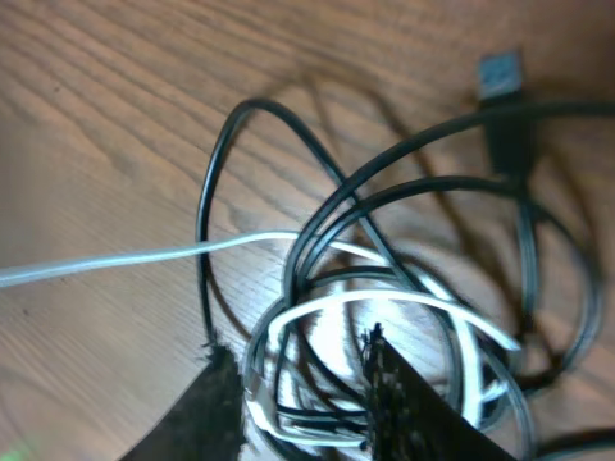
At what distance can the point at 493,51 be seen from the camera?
0.477 ft

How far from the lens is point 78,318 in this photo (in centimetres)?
26.3

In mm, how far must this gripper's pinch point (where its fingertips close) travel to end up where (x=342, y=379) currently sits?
107

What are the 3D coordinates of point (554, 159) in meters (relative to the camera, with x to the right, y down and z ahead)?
(0.085, -0.024, 0.145)

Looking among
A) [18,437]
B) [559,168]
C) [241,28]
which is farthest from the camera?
[18,437]

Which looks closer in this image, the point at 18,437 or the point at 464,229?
the point at 464,229

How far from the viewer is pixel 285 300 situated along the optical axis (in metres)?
0.186

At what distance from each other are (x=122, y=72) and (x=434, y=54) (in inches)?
6.10

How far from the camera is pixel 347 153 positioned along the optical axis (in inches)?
6.79

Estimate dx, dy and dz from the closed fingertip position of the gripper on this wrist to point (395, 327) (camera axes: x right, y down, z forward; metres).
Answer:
(0.041, 0.007, 0.084)

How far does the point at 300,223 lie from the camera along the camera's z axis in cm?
18.7

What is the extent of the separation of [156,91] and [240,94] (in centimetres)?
4.9

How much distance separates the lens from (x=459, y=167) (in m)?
0.157

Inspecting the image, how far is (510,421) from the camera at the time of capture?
167mm

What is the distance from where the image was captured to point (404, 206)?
0.168 m

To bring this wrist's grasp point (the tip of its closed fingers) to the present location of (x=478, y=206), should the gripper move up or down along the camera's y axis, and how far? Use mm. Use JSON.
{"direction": "up", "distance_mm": 43}

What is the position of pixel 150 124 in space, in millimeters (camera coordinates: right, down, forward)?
(-81, -54, 210)

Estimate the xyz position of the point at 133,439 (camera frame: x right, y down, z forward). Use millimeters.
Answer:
(-113, 136, 265)

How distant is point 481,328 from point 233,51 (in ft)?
0.506

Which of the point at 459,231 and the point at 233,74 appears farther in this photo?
the point at 233,74

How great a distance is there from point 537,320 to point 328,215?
0.287ft

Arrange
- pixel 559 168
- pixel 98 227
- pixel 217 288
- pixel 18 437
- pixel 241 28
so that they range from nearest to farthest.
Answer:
pixel 559 168 → pixel 241 28 → pixel 217 288 → pixel 98 227 → pixel 18 437

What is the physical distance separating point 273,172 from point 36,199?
172 millimetres

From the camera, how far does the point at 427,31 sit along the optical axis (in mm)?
152

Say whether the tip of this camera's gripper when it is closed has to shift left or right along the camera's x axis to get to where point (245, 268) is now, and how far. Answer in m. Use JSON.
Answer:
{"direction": "left", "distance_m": 0.027}

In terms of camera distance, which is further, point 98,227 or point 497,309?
point 98,227

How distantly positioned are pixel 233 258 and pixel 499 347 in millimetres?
122
